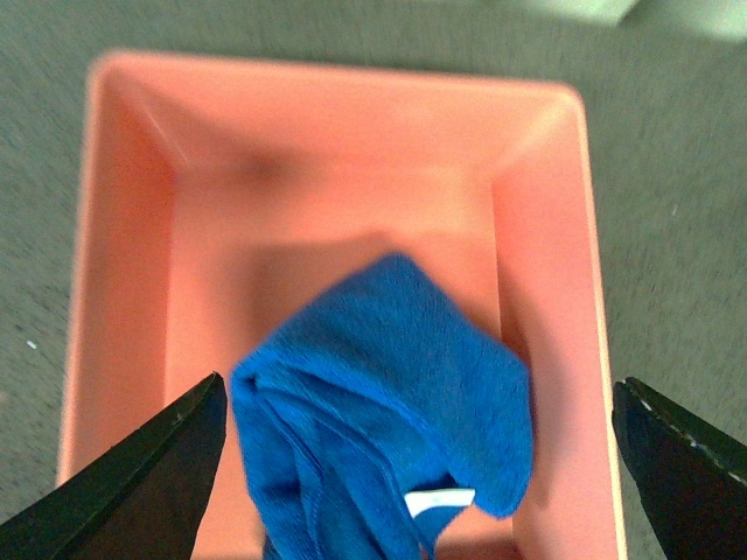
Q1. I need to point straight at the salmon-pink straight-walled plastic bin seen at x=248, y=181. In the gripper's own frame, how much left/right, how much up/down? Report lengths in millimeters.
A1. 94 millimeters to the left, then 27 millimeters down

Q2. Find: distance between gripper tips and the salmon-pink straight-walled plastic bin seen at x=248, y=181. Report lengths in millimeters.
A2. approximately 252 millimeters

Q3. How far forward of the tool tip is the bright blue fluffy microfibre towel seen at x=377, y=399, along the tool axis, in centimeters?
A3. approximately 9.2 centimeters

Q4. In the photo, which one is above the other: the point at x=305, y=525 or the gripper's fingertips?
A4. the gripper's fingertips

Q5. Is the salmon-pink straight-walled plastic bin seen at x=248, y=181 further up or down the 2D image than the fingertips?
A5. up

